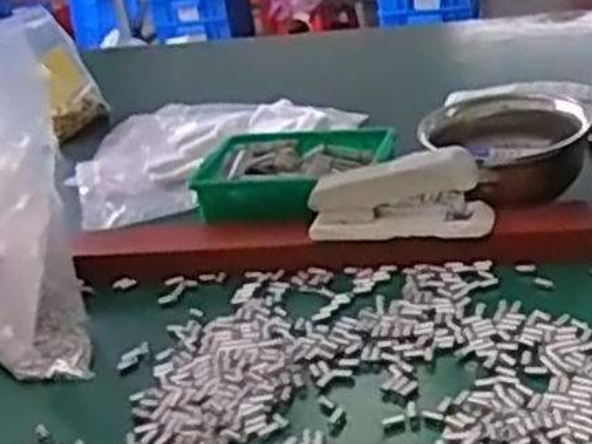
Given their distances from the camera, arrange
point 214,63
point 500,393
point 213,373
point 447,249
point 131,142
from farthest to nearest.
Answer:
point 214,63 > point 131,142 > point 447,249 > point 213,373 > point 500,393

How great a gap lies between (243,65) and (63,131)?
316mm

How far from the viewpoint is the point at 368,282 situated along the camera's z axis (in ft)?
2.08

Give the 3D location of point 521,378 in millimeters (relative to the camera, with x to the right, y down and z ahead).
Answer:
(124, 86, 514)

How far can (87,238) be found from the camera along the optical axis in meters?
0.76

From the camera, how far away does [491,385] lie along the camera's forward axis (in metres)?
0.52

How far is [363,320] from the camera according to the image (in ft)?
1.95

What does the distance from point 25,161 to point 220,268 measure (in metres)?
0.17

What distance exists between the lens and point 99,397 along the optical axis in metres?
0.59

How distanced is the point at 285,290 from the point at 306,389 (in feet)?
0.37

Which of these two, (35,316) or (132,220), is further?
(132,220)

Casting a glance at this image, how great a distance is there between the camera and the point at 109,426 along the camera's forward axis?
55.3 centimetres

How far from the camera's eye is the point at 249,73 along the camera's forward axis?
1.23 meters

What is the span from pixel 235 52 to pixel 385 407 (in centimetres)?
74.7

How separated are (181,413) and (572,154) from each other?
31.8cm

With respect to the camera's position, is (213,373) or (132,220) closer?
(213,373)

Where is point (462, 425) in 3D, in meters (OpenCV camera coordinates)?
(0.085, 0.105, 0.484)

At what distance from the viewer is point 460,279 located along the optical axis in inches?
24.30

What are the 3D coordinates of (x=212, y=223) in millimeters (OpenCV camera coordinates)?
(-62, 1, 721)

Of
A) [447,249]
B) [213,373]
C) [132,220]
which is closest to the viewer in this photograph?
[213,373]

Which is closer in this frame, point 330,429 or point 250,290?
point 330,429

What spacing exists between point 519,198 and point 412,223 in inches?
3.12

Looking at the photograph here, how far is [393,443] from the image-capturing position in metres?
0.49
